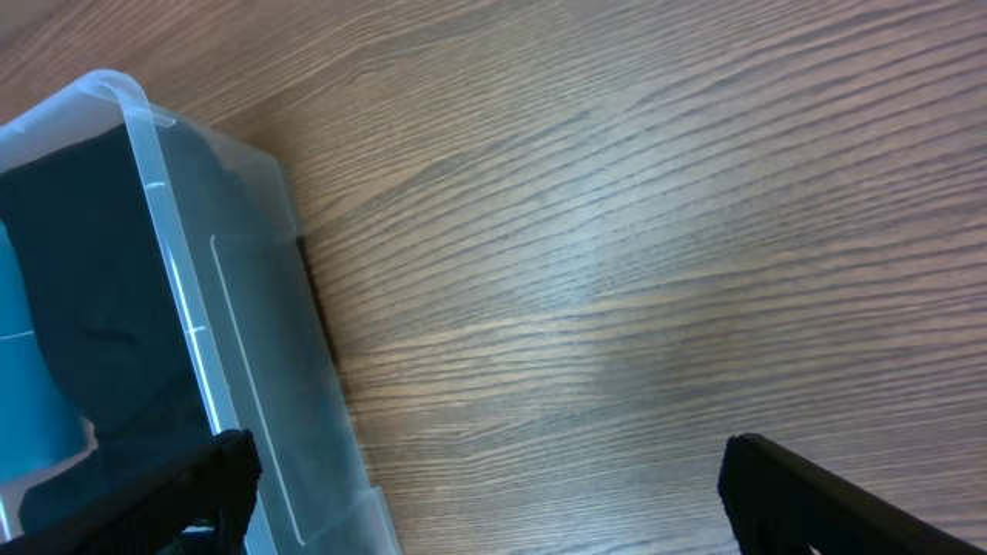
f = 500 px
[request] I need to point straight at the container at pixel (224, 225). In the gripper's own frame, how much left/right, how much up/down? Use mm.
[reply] 167 millimetres left; 30 millimetres down
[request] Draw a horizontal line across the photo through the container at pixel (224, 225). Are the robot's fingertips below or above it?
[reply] below
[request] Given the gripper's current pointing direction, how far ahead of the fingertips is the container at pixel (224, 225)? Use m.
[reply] 0.224 metres
